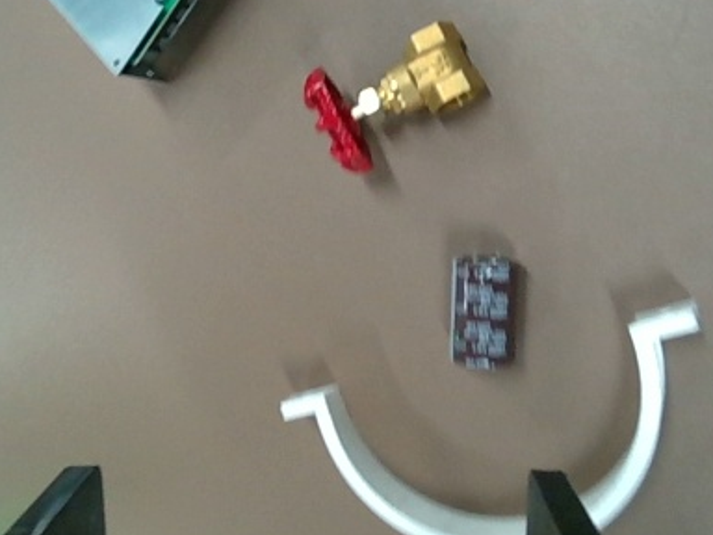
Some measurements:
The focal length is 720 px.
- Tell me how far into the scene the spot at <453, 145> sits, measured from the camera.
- I'd say 33.7 centimetres.
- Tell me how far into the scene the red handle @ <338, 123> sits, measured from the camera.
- I'd say 31.2 centimetres.
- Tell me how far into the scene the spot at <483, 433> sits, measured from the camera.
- I'd say 35.0 centimetres.
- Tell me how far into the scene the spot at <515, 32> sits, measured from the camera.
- I'd say 31.9 centimetres.
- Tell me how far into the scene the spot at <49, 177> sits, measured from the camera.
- I'd say 44.2 centimetres.
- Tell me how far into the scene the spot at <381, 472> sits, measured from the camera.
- I'd say 36.9 centimetres.
